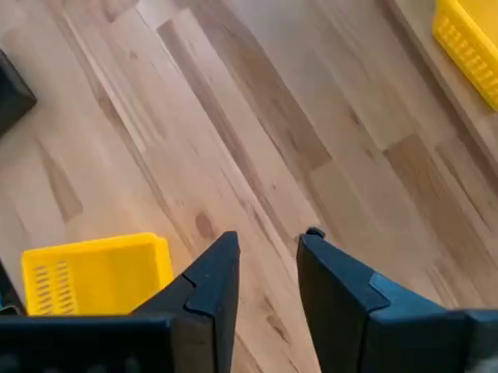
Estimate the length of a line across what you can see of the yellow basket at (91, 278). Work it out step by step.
Actual size ≈ 14.7 cm
Opposite edges: (25, 289), (170, 268)
Apparent size = √((170 - 25)² + (289 - 268)²) = 147 px
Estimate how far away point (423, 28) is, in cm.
33.0
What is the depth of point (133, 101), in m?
0.384
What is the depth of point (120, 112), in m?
0.387
